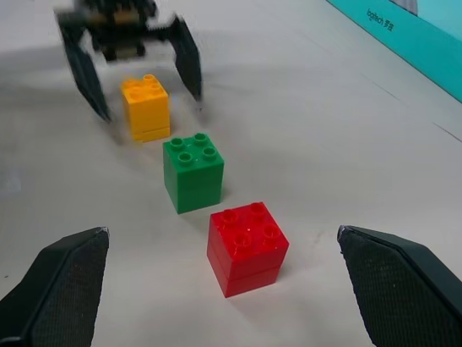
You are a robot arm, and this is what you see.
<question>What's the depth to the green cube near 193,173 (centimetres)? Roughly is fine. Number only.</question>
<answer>20</answer>
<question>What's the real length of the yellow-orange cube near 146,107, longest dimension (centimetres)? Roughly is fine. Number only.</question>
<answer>5</answer>
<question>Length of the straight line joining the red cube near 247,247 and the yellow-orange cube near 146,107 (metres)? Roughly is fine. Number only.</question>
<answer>0.14</answer>
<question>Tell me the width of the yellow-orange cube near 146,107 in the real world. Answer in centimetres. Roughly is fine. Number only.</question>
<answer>3</answer>
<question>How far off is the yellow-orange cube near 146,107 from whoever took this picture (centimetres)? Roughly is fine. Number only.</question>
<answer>24</answer>
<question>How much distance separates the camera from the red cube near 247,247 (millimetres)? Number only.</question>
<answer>155</answer>
